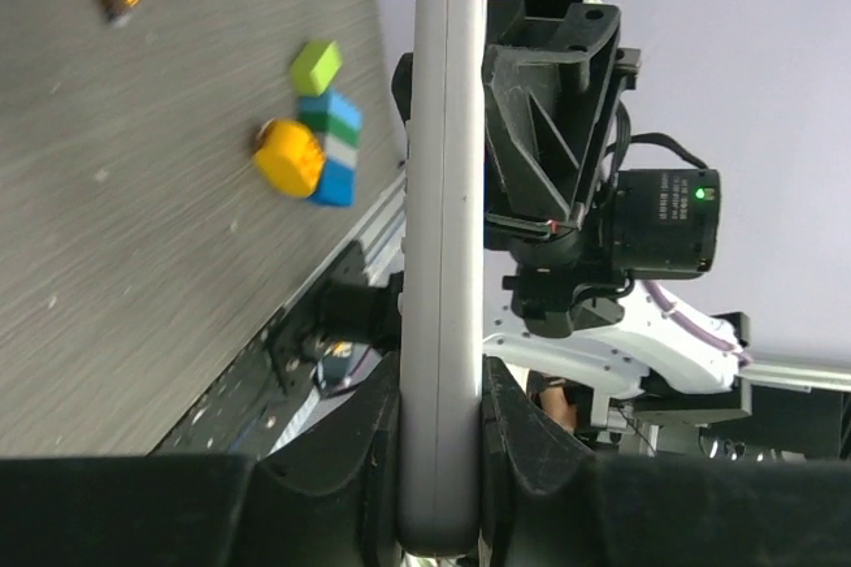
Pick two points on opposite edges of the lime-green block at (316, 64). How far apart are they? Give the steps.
Physical size ~ 5.8 cm
Edges: (298, 93), (331, 42)
Size in pixels = sqrt((331 - 298)**2 + (93 - 42)**2) = 61 px
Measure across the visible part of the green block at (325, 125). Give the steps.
Physical size ~ 6.2 cm
Edges: (299, 116), (358, 136)
Size in pixels = sqrt((358 - 299)**2 + (136 - 116)**2) = 62 px
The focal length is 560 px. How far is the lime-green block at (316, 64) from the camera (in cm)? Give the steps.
Depth = focal length * physical size / size in pixels = 560 * 5.8 / 61 = 53.2 cm
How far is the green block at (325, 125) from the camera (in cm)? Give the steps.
Depth = focal length * physical size / size in pixels = 560 * 6.2 / 62 = 56.0 cm
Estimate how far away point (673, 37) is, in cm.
63.8
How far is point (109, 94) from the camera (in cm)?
32.3
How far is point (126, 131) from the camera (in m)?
0.337
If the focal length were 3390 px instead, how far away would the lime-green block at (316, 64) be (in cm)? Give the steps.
Depth = focal length * physical size / size in pixels = 3390 * 5.8 / 61 = 322.3 cm
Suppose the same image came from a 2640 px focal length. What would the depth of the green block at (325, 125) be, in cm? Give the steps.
Depth = focal length * physical size / size in pixels = 2640 * 6.2 / 62 = 264.0 cm
